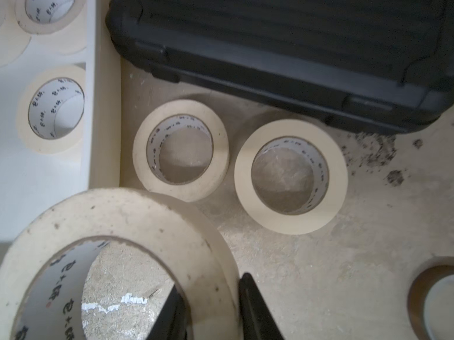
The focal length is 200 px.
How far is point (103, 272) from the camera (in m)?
0.25
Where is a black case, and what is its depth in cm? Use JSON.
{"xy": [359, 63], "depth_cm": 18.0}
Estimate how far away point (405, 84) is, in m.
0.17
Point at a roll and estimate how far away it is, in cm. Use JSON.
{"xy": [176, 115], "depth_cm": 23.8}
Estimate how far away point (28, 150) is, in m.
0.29
